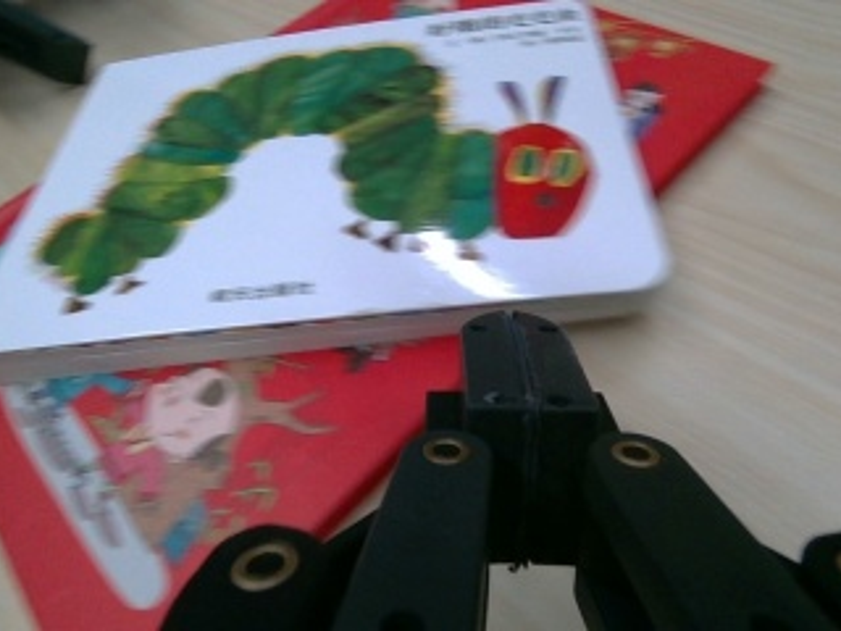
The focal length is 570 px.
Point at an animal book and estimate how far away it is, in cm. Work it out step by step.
Location: (348, 185)
Edges: (20, 223), (631, 151)
Span in pixels = √((631 − 20)² + (223 − 151)²) = 615 px
Actual span ≈ 17.8 cm
Distance = focal length × actual span ÷ span in pixels = 570 × 17.8 ÷ 615 = 16.5 cm
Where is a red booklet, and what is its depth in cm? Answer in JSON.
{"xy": [132, 464], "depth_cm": 13.6}
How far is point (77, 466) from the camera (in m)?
0.138
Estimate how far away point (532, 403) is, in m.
0.073
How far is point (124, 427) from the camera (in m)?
0.142
